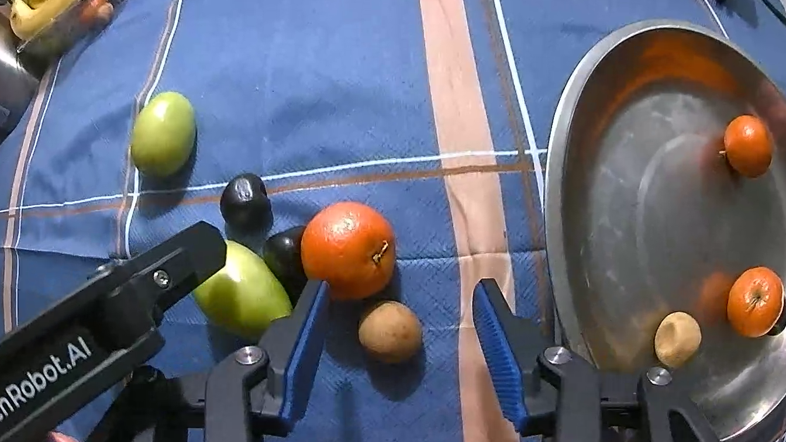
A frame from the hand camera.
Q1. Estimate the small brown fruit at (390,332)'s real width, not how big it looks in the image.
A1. About 1.0 inches

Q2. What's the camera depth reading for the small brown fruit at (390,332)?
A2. About 5.2 inches

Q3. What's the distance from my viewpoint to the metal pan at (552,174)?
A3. About 5.1 inches

